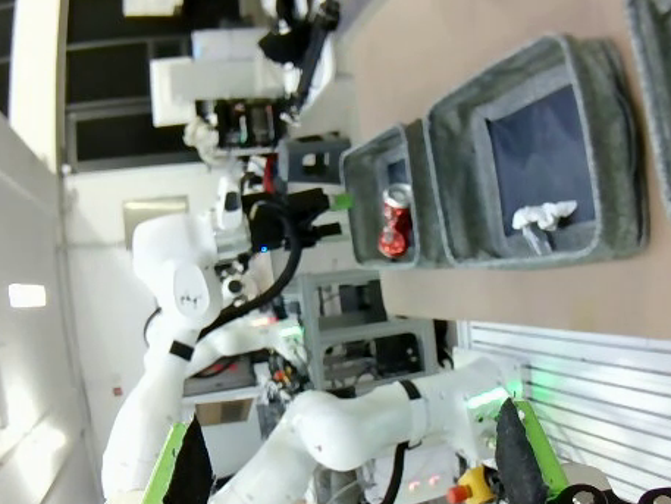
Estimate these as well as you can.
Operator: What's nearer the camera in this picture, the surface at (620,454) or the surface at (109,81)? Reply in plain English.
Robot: That would be the surface at (620,454).
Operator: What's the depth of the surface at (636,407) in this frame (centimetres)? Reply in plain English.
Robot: It's roughly 66 centimeters from the lens.
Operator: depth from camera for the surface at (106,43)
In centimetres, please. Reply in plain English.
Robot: Close to 526 centimeters.
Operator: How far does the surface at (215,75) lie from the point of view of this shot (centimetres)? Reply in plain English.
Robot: It's roughly 444 centimeters from the lens.
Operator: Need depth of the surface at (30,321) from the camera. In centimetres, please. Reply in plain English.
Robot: Estimated at 384 centimeters.
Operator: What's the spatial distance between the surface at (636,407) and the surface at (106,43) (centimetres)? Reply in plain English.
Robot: About 602 centimeters, straight-line.
